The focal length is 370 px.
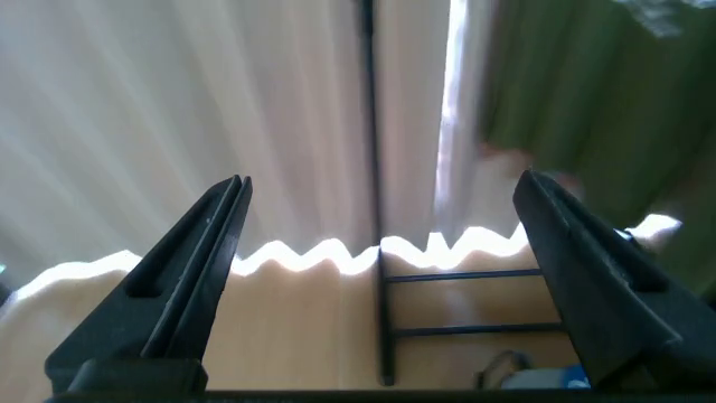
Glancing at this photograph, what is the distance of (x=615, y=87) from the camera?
1.750ft

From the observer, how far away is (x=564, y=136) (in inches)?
25.59

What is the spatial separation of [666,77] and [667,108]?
0.040 m

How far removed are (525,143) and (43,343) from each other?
4.818ft

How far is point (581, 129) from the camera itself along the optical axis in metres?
0.624

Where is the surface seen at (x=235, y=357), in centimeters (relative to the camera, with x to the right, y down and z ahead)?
(-31.9, 42.9, 97.5)

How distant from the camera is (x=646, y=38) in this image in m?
0.472

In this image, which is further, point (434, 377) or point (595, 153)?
point (434, 377)

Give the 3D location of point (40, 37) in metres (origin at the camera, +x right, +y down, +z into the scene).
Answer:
(-0.530, -0.277, 0.607)

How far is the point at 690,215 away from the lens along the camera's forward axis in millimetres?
487

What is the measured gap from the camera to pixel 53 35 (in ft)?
1.979

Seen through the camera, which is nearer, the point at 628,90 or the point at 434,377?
the point at 628,90

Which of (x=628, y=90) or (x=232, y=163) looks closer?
(x=628, y=90)

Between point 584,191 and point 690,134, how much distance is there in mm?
203

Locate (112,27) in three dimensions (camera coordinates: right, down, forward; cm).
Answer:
(-40.3, -29.0, 59.8)

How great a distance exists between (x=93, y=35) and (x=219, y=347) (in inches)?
31.40

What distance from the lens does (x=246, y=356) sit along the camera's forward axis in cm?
97.4

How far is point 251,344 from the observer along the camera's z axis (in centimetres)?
99.6

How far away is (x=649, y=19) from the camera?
461mm

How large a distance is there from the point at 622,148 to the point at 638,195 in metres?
0.086

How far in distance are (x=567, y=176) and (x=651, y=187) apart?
0.163m
